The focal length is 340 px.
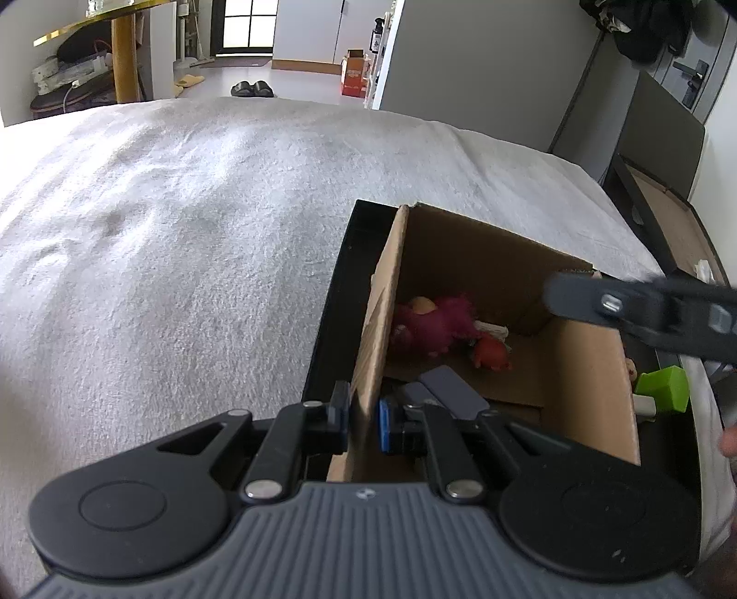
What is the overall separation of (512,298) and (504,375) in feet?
0.200

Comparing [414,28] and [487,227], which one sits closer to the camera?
[487,227]

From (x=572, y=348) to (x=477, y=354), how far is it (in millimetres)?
77

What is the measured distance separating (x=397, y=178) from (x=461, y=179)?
0.354 feet

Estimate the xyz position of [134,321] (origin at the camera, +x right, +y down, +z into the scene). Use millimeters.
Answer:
(-183, 13, 230)

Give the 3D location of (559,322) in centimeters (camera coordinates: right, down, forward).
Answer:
(15.9, 1.4, 24.6)

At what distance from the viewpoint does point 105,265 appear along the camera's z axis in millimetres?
261

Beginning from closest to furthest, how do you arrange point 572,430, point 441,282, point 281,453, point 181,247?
point 281,453
point 572,430
point 441,282
point 181,247

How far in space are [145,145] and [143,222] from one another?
0.230m

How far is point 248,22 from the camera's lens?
2.170m

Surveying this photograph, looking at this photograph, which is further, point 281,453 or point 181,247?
point 181,247

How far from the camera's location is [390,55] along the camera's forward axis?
1219 mm

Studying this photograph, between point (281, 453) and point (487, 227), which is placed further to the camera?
point (487, 227)

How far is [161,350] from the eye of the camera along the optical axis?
220 millimetres

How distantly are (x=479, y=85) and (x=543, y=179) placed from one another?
1.115 metres

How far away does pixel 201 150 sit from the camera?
425 millimetres

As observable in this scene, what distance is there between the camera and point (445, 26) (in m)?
1.081

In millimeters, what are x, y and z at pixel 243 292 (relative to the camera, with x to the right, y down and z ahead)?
(-98, -11, 268)

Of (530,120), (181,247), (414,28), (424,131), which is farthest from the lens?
(530,120)

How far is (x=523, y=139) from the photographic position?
1.508m

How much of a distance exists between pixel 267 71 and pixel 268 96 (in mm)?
760

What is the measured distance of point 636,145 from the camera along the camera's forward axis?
0.612m

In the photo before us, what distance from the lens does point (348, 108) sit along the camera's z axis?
0.587 metres
